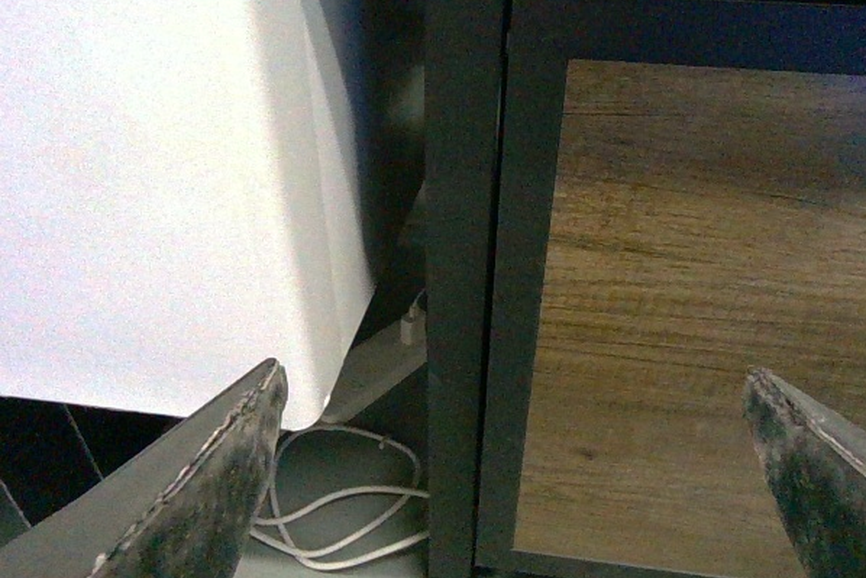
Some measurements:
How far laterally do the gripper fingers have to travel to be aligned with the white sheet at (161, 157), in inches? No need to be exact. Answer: Close to 5 inches to the left.
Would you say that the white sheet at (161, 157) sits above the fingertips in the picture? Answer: Yes.
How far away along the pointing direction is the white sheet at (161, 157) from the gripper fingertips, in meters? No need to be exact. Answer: Something like 0.16 meters.
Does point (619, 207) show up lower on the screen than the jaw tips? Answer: No.
